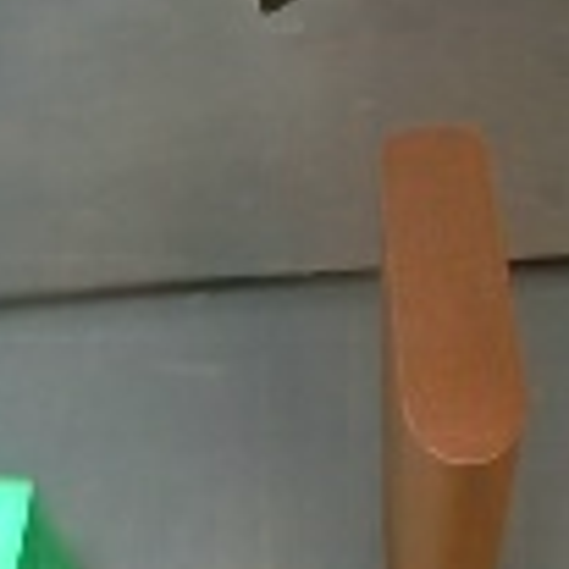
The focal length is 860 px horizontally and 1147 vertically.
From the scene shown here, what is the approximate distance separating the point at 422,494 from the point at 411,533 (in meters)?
0.018

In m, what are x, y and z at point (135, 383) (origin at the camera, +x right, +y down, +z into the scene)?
(-0.057, 0.029, 0.349)

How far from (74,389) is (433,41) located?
173 millimetres

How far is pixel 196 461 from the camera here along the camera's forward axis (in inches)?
12.99

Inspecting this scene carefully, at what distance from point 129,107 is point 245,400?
3.80 inches

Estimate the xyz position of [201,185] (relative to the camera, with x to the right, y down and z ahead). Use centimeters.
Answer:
(-3.2, -2.9, 35.0)

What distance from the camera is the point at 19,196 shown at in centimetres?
35.6

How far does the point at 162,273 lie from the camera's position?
356 millimetres

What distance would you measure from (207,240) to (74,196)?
53 mm

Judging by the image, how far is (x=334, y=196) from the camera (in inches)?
13.67

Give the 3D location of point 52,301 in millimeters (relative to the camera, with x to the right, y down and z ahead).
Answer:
(-93, 5, 370)

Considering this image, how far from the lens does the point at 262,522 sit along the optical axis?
0.316 metres

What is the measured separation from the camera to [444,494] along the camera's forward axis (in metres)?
0.160

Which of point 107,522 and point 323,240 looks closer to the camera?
point 107,522

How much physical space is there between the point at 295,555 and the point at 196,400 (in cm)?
6.3

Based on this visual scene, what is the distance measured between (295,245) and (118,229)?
0.229 feet

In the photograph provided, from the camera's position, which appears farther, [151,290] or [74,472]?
[151,290]

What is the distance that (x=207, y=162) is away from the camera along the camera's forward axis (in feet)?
1.144

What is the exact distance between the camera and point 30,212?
357 millimetres

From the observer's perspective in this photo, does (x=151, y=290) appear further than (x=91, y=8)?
Yes

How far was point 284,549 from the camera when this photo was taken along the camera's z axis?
0.310m
